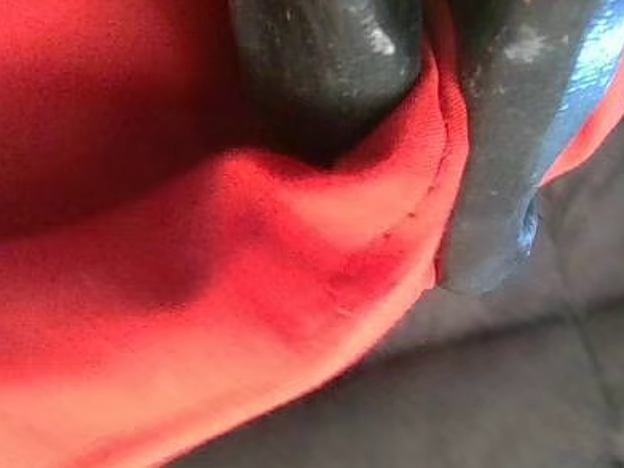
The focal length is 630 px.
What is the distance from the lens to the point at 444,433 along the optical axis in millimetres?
572

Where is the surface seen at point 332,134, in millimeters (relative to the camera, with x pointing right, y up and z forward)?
(2, 9, 61)

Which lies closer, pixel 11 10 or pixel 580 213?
pixel 11 10

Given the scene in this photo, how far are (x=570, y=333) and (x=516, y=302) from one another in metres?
0.067

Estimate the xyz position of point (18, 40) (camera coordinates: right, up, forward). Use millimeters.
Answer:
(-32, 21, 72)

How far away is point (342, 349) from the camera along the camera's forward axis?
0.063 m

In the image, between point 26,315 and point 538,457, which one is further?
point 538,457

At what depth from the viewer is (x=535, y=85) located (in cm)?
5.6

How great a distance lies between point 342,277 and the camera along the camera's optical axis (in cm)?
6.0

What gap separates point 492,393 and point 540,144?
0.577 m

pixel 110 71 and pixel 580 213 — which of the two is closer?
pixel 110 71

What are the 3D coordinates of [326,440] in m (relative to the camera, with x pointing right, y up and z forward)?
(0.013, -0.189, 0.564)

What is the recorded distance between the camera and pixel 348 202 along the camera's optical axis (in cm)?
5.8

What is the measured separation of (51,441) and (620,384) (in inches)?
26.00

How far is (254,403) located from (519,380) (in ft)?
1.942

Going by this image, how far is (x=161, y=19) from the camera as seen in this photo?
0.234ft

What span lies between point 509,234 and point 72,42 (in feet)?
0.177

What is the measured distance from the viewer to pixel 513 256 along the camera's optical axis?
8.1 cm

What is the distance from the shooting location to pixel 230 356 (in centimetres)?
6.2

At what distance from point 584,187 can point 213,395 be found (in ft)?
2.207

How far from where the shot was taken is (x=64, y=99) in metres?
0.073
